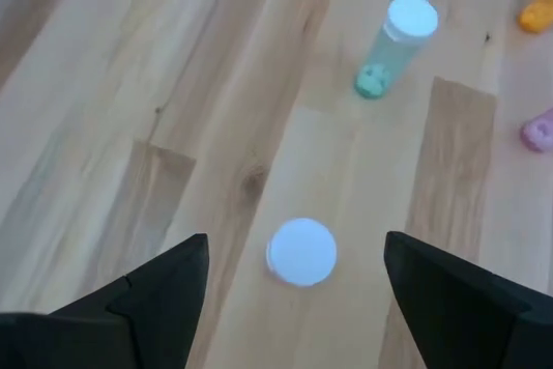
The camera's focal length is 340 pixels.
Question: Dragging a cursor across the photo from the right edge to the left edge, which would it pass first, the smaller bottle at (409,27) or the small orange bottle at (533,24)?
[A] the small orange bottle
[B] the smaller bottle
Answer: A

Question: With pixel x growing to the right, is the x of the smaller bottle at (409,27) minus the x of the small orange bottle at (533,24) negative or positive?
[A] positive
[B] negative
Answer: B

